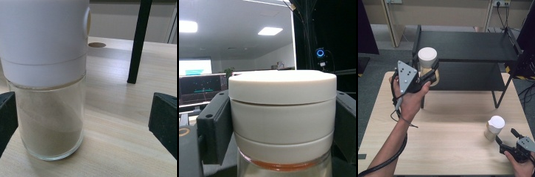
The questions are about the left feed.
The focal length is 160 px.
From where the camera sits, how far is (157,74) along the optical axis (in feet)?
0.996

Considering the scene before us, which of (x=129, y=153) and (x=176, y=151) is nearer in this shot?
(x=176, y=151)

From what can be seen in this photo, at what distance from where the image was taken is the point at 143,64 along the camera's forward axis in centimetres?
34.1

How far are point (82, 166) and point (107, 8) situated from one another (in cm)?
143.6

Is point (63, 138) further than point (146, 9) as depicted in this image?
No

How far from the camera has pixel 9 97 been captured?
0.078 meters

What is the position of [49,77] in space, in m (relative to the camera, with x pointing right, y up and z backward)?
(-0.023, 0.006, -0.091)

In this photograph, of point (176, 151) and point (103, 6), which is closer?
point (176, 151)

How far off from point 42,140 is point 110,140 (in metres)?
0.073

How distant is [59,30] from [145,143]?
0.450 feet

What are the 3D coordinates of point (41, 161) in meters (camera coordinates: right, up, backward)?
(-0.041, -0.064, -0.136)

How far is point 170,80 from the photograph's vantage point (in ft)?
0.948

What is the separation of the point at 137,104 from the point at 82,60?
142mm

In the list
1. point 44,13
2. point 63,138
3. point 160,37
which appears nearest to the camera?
point 44,13

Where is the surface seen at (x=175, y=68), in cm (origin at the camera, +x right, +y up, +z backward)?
(16.6, 3.9, -33.3)

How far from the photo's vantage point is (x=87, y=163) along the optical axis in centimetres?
13.9

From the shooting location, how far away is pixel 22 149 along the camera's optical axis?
14.5 centimetres

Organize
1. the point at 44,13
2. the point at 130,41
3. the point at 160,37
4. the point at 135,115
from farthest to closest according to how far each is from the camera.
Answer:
1. the point at 160,37
2. the point at 130,41
3. the point at 135,115
4. the point at 44,13

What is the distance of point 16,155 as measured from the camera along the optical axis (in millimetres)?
138

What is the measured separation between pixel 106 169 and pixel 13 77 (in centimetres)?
10.7

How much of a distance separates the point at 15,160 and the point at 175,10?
1.448m

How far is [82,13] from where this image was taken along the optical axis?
86 millimetres

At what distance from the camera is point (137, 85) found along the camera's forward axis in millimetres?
265
